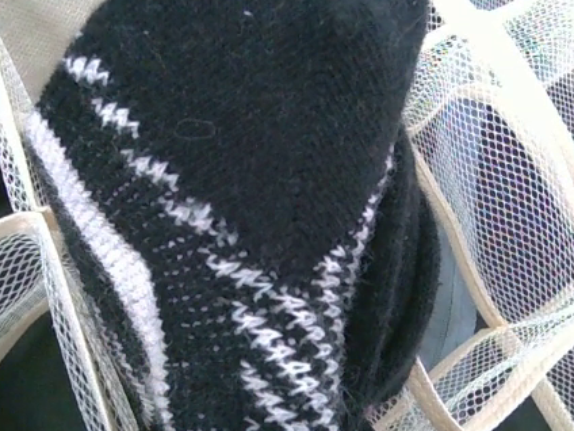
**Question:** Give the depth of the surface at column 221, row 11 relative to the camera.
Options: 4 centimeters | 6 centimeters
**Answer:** 6 centimeters

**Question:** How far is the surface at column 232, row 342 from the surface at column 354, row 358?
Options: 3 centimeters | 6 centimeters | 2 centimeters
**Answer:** 2 centimeters

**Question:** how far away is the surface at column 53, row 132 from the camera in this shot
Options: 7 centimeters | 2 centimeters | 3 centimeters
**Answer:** 7 centimeters

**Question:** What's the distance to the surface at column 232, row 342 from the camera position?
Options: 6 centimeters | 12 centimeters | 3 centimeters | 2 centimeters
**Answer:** 6 centimeters

